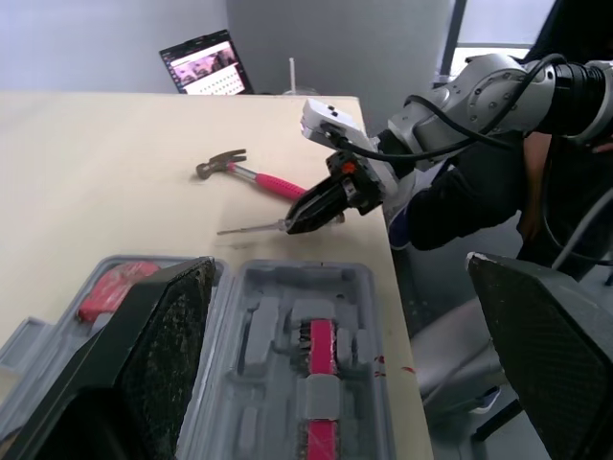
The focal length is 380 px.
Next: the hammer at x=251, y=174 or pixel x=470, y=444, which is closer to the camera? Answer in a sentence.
Weighing the hammer at x=251, y=174 against pixel x=470, y=444 for camera distance, the nearer is the hammer at x=251, y=174.
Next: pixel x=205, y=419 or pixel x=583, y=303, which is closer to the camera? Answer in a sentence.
Weighing pixel x=205, y=419 against pixel x=583, y=303 for camera distance, the nearer is pixel x=583, y=303.
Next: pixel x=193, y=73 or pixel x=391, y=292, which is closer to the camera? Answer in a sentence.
Weighing pixel x=193, y=73 against pixel x=391, y=292 for camera distance, the nearer is pixel x=391, y=292.
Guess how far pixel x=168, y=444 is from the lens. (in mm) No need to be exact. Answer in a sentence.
Seen from the camera, pixel x=168, y=444 lies at a depth of 69 mm.
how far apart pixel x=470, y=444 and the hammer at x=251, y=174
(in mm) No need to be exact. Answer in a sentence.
A straight line from pixel x=470, y=444 to the hammer at x=251, y=174 would be 820 mm long.
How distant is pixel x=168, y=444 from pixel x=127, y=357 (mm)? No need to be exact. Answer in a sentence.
The direct distance between pixel x=127, y=357 and pixel x=168, y=444 works out to 23 mm.
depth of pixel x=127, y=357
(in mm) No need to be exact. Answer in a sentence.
In this image, the depth of pixel x=127, y=357 is roughly 58 mm.
